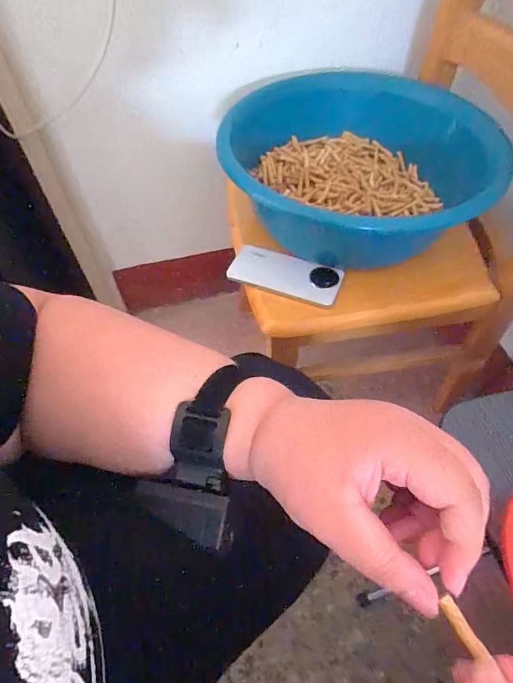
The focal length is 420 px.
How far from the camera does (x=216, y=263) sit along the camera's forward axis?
108.9cm

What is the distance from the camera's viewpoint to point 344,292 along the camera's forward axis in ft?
1.96

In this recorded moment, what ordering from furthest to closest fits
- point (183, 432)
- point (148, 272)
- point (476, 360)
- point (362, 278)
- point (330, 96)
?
point (148, 272) → point (476, 360) → point (330, 96) → point (362, 278) → point (183, 432)

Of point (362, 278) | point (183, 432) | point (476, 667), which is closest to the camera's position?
point (476, 667)

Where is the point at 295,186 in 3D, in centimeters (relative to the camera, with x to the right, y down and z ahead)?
(6.2, -24.7, 66.7)

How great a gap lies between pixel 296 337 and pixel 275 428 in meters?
0.35

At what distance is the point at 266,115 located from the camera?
686 mm

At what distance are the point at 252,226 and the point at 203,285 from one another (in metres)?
0.23

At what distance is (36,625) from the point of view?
163mm

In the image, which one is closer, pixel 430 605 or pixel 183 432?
pixel 430 605

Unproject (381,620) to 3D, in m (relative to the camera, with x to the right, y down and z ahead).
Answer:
(0.212, 0.474, 0.707)

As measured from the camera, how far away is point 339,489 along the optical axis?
0.22 m

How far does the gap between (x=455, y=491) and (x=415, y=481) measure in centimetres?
1.9

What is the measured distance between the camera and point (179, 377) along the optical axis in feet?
0.93

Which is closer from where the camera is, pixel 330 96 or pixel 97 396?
pixel 97 396

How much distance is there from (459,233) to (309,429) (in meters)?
0.50

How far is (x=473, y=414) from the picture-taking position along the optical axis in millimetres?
416

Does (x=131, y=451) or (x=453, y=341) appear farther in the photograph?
(x=453, y=341)

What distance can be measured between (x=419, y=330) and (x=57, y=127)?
0.73 m

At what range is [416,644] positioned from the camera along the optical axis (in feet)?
2.25

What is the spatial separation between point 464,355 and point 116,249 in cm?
79.5

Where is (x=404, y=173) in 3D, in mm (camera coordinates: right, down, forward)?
(256, -292, 724)

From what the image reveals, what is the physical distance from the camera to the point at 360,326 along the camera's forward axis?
58.8 cm
